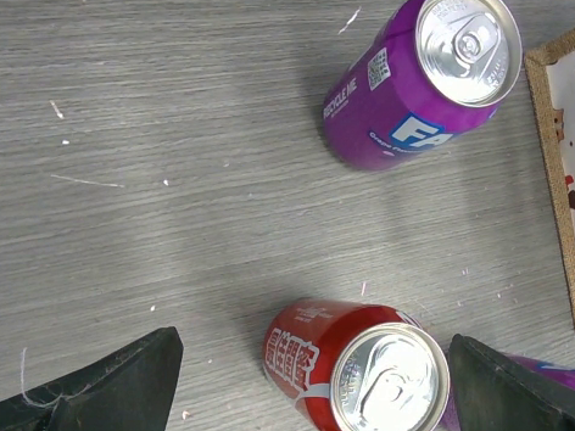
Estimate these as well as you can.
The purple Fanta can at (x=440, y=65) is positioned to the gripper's right.
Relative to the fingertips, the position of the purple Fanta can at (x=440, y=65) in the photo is higher.
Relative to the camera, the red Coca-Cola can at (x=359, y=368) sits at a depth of 19.0 cm.
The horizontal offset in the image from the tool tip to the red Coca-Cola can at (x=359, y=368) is 1.8 cm right.
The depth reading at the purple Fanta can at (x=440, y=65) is 20.1 cm.
